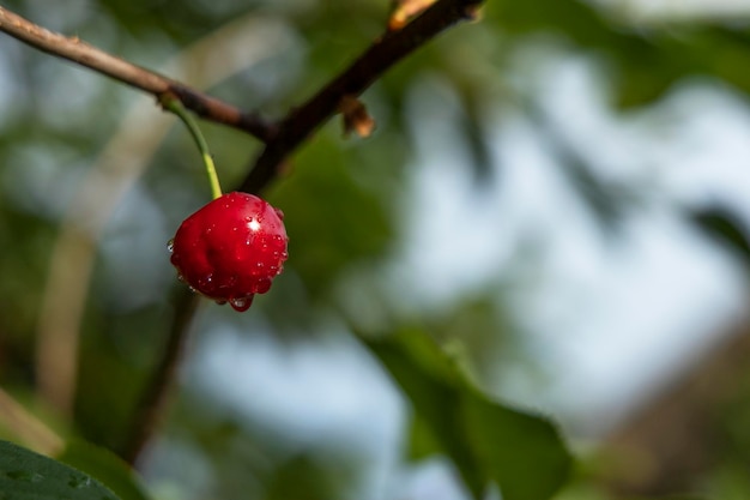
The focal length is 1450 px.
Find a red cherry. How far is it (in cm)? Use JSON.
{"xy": [231, 248], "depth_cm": 23.6}
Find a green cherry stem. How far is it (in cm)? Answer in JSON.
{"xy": [198, 139], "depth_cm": 24.2}
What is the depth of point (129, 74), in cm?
23.2
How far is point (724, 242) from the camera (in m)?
0.35
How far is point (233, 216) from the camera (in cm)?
23.7
